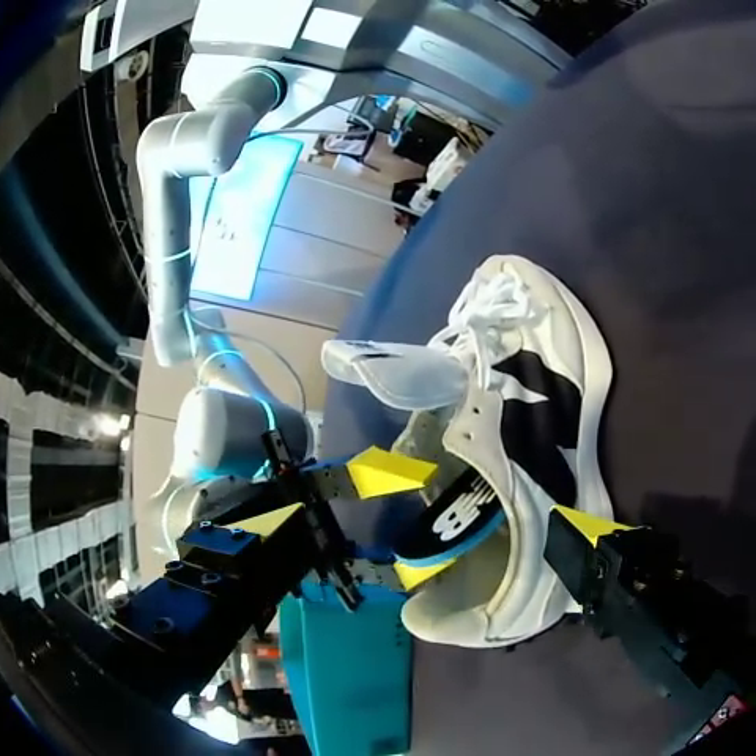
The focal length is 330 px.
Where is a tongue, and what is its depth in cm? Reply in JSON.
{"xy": [392, 370], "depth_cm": 14.8}
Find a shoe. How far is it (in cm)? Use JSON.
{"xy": [534, 396], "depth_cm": 17.6}
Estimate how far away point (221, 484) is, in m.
0.237
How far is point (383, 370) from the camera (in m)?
0.146
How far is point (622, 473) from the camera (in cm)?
17.9
